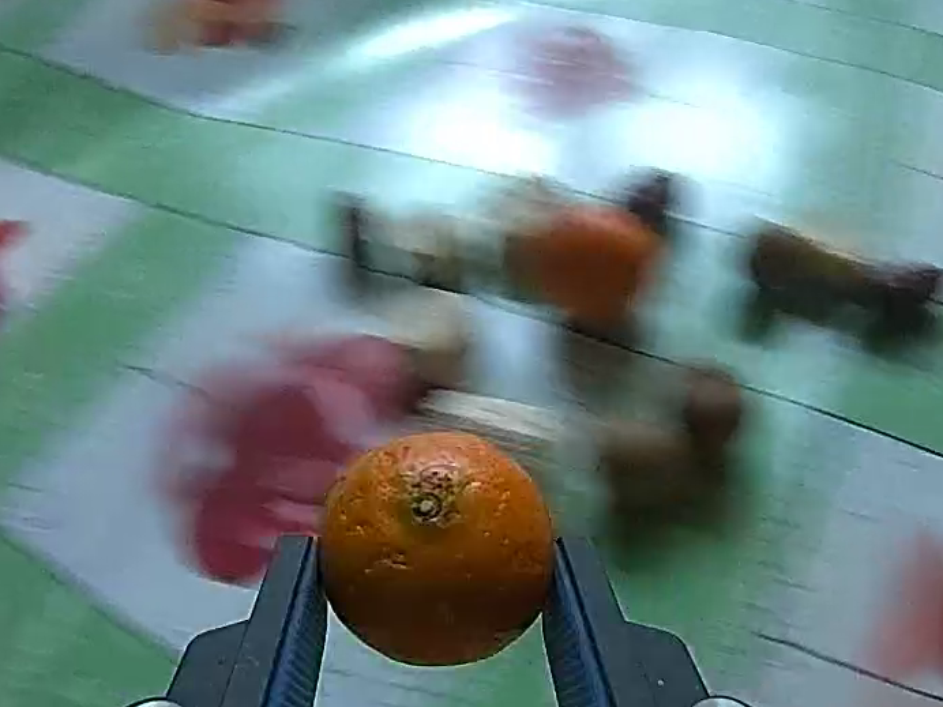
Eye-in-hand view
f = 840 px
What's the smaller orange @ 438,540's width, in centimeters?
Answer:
~3.1 centimeters
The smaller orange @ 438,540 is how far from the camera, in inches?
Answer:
~4.2 inches
